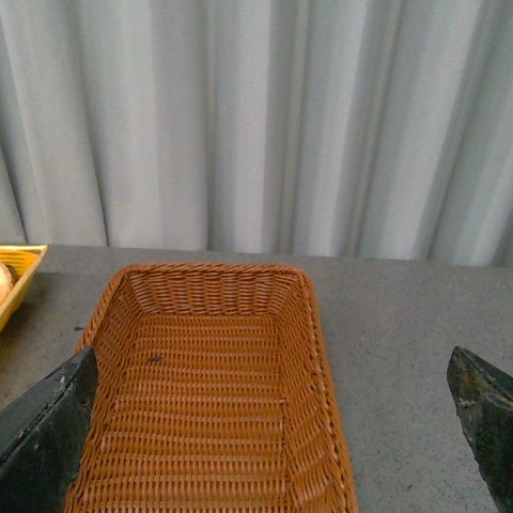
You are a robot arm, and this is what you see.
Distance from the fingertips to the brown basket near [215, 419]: 33.7cm.
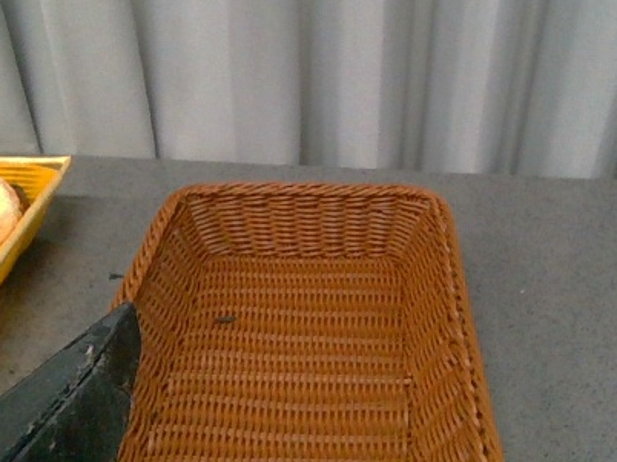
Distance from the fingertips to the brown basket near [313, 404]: 33.9cm.
